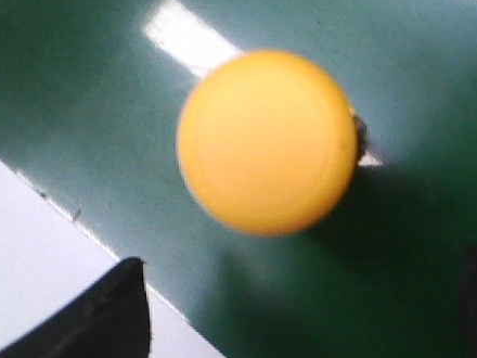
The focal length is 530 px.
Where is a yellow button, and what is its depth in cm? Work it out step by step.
Position in the image: (267, 139)
Opposite edges: (266, 51), (266, 234)
Size in the image = 234 - 51 = 183 px
Actual size ≈ 3.6 cm
Depth = focal length · actual size / size in the image = 530 · 3.6 / 183 = 10.4 cm
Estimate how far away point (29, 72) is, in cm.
19.6
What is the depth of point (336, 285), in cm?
17.8
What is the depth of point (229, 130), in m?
0.101
